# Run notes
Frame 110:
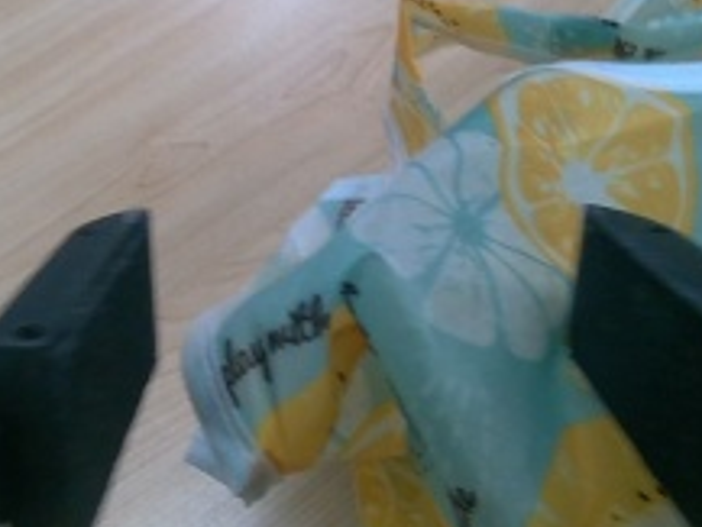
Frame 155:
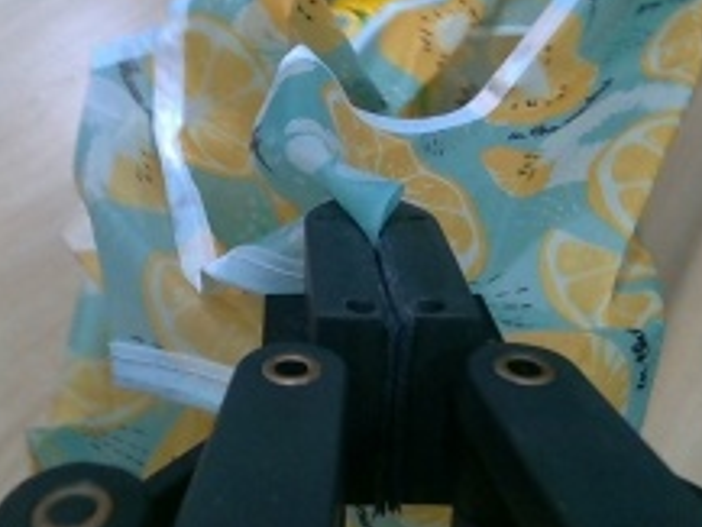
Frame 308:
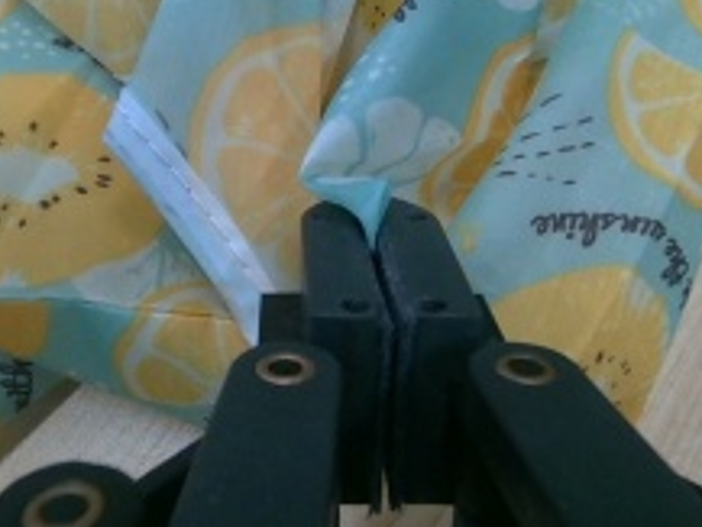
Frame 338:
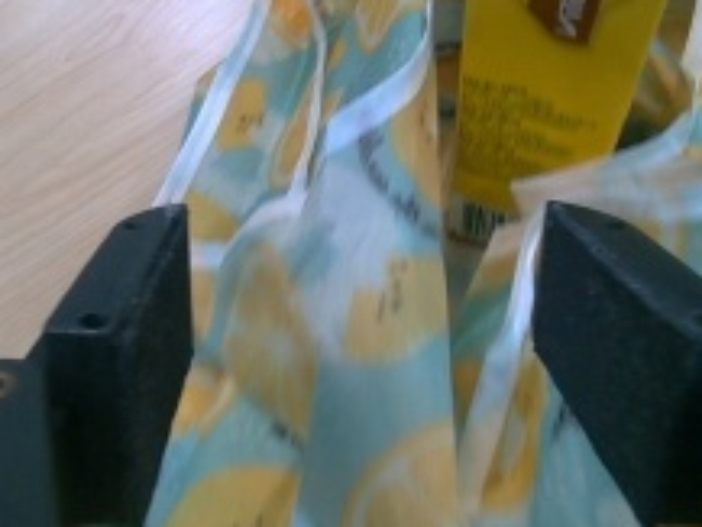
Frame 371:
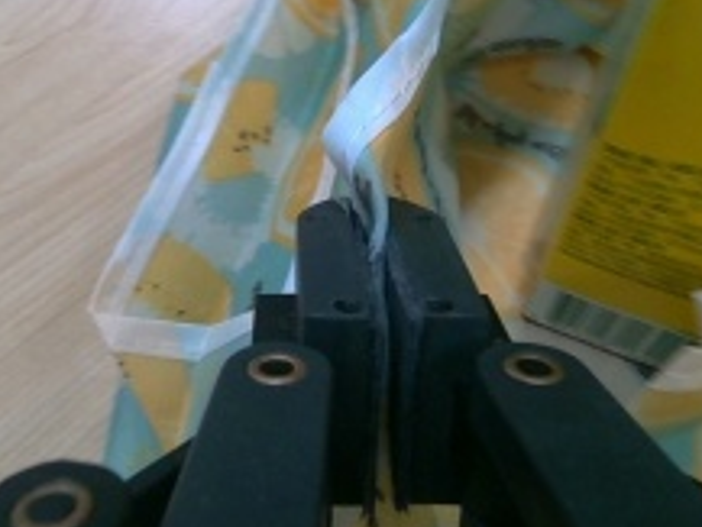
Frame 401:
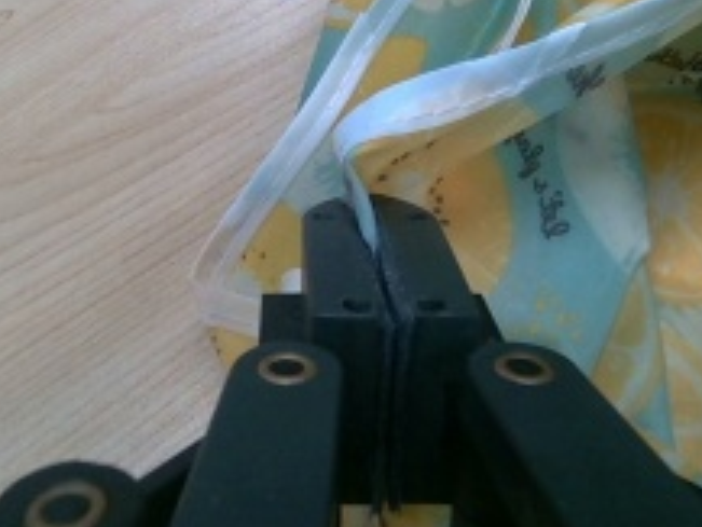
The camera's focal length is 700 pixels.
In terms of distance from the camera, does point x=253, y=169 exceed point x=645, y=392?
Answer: yes
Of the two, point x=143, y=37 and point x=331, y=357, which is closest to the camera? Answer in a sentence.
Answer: Pretty sure it's point x=331, y=357.
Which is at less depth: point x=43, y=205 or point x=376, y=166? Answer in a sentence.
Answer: It's point x=376, y=166.
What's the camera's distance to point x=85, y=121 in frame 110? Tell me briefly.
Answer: Around 27.9 centimeters.
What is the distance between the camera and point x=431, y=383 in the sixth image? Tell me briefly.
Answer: Estimated at 8.1 centimeters.
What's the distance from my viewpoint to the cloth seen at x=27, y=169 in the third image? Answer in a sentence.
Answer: Its depth is about 12.2 centimeters.
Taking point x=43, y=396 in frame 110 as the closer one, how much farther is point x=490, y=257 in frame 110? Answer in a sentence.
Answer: Point x=490, y=257 in frame 110 sits 3.3 centimeters further back.
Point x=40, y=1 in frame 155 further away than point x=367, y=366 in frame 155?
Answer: yes
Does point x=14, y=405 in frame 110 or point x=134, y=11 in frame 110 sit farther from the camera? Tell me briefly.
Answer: Point x=134, y=11 in frame 110, by depth.
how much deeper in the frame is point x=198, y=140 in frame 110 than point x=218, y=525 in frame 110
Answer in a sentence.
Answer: Point x=198, y=140 in frame 110 is farther by 6.4 centimeters.
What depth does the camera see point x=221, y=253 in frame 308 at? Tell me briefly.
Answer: Approximately 10.5 centimeters.
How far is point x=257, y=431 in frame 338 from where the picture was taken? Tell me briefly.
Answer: Roughly 17.2 centimeters.
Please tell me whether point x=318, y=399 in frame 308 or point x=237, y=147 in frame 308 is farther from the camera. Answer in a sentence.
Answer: It would be point x=237, y=147 in frame 308.
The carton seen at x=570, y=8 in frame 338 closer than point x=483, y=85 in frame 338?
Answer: yes
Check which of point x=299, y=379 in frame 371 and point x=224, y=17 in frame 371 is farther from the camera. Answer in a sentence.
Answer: Point x=224, y=17 in frame 371 is further.
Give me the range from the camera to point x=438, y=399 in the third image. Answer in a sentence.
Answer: I'd say 8.1 centimeters.
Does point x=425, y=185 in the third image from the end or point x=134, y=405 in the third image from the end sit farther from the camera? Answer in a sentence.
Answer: My answer is point x=425, y=185 in the third image from the end.
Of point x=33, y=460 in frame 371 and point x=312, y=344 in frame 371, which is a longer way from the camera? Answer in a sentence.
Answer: I think point x=33, y=460 in frame 371.
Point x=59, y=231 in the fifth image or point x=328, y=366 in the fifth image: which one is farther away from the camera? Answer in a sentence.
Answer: The more distant is point x=59, y=231 in the fifth image.
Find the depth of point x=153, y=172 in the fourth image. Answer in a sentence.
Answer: Its depth is about 25.7 centimeters.
